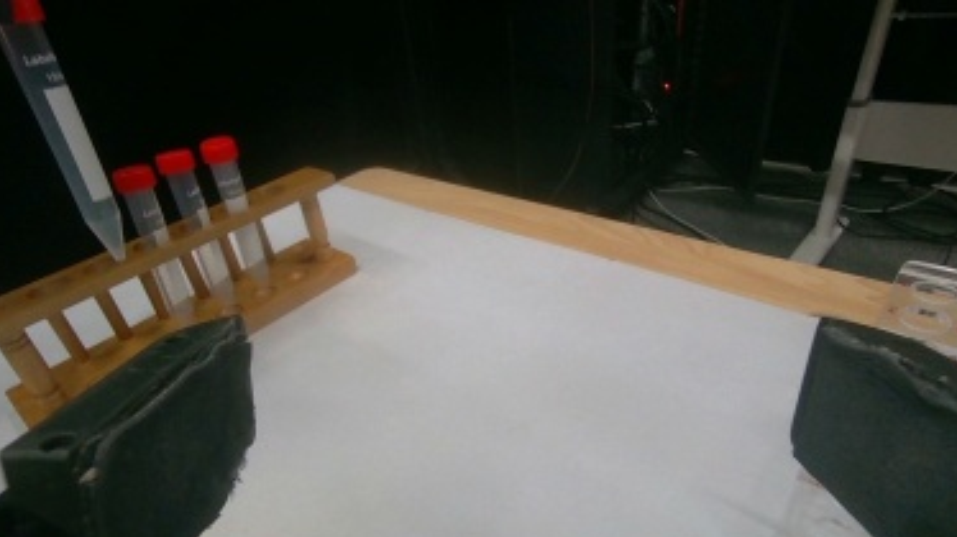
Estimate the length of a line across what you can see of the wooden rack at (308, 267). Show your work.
True size ≈ 21.6 cm
Opposite edges: (10, 363), (325, 229)
Apparent size = √((325 - 10)² + (363 - 229)²) = 342 px
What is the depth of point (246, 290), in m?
0.43
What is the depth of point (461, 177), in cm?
172.1
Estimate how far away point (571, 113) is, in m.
1.52
